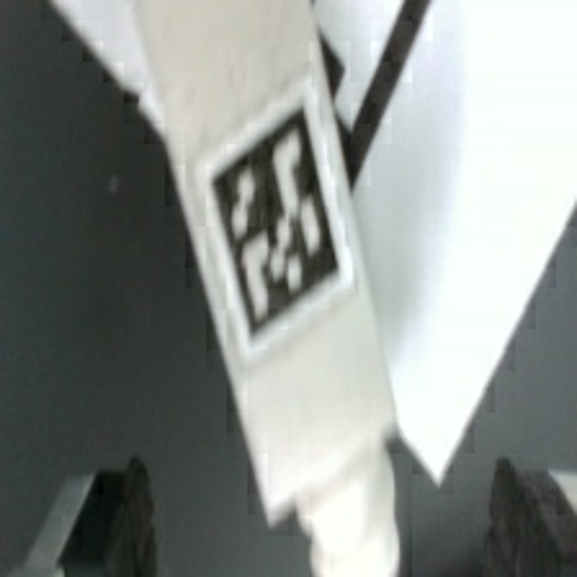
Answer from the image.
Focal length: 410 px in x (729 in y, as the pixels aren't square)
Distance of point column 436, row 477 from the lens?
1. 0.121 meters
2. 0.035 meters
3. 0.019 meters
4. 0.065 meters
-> 1. 0.121 meters
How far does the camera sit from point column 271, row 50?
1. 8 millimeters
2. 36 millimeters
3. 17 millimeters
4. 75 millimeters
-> 4. 75 millimeters
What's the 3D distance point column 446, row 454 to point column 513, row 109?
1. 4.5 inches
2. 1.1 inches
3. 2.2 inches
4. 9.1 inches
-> 3. 2.2 inches
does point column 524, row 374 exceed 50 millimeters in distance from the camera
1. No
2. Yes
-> 2. Yes
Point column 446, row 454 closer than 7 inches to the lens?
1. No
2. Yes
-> 2. Yes
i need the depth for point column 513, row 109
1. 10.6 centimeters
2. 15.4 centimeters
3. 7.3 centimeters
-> 1. 10.6 centimeters
